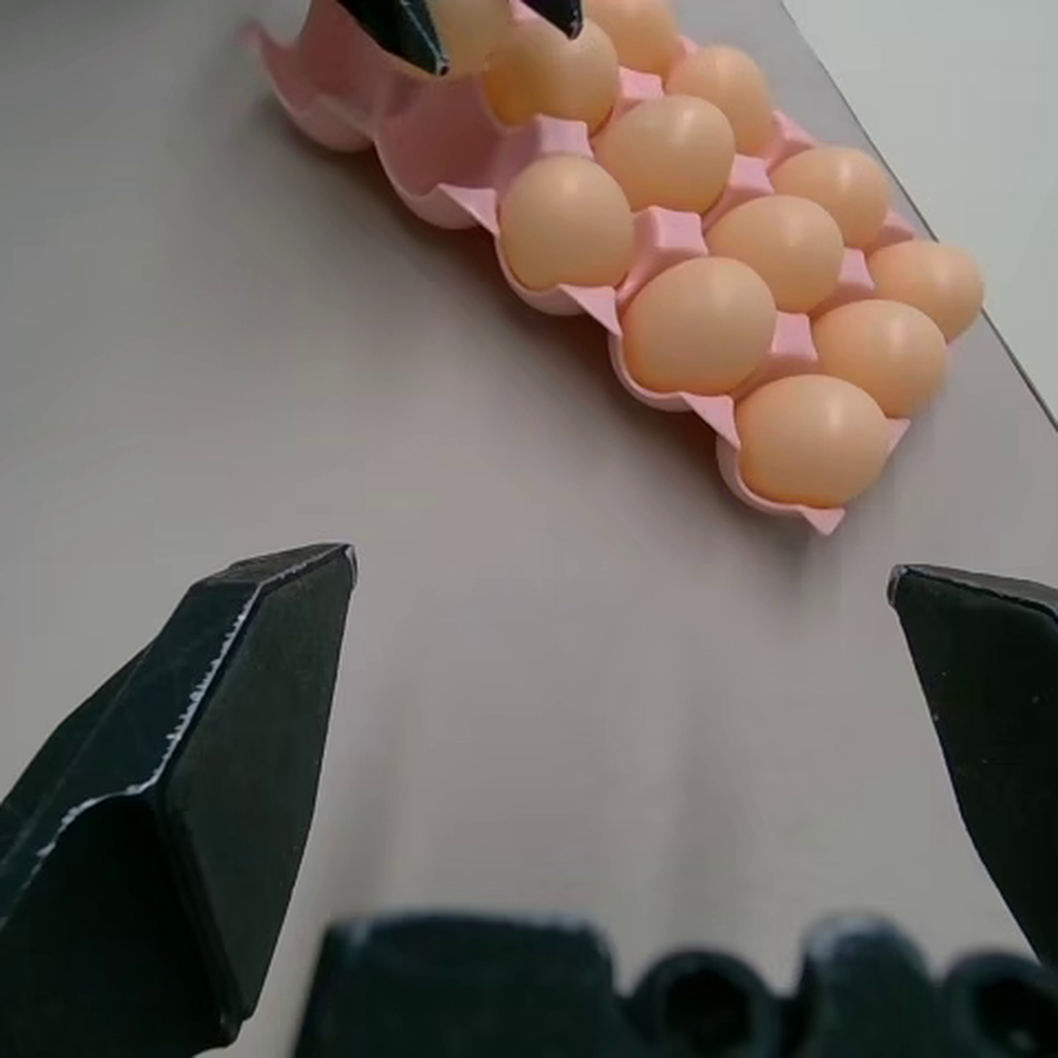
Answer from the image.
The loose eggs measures 4.3 cm across.
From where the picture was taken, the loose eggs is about 23.9 cm away.
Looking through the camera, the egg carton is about 24.5 cm away.
